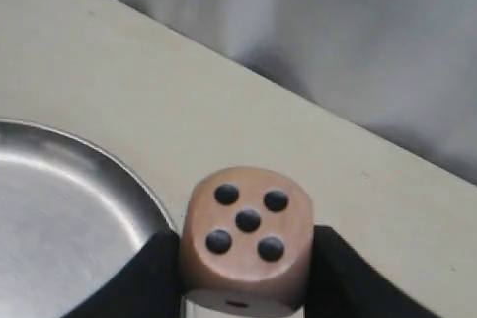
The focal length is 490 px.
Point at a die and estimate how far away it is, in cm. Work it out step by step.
Location: (247, 249)
Endpoints: (183, 231), (311, 251)
Apparent size = sqrt((311 - 183)^2 + (251 - 231)^2) = 130 px
Real size: about 2.8 cm
Distance from the camera = focal length * real size / apparent size = 490 * 2.8 / 130 = 10.6 cm
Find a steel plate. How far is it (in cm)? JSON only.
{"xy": [2, 230], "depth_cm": 30.1}
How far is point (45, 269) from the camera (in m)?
0.30
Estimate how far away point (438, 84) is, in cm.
36.9
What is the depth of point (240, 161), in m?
0.38
